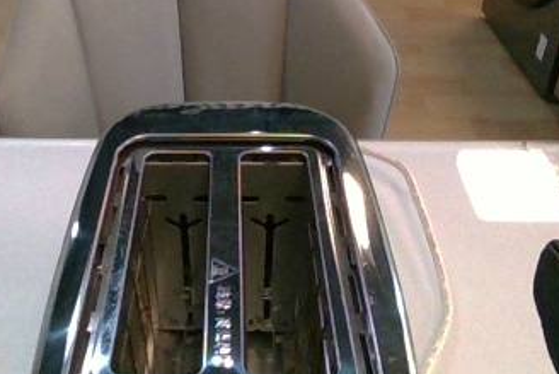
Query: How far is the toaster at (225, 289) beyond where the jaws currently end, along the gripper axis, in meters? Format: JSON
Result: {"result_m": 0.144}
